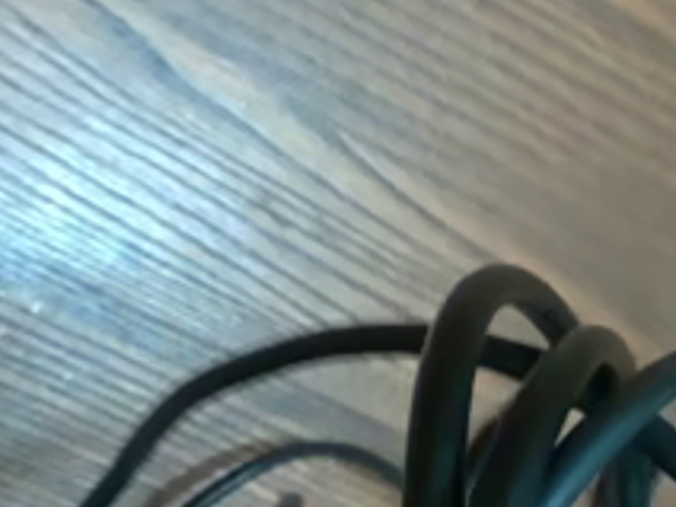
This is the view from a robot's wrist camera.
Quick one: the spot at pixel (119,167) nearer the lens than the spot at pixel (639,221)? Reply YES or NO.
YES
What's the range from the camera to the spot at pixel (272,451), in cm? Answer in a sentence.
I'd estimate 30.3 cm.
Checking: how far is the spot at pixel (110,288) from my camera right now, in cm? Tell me briefly.
Roughly 28.5 cm.
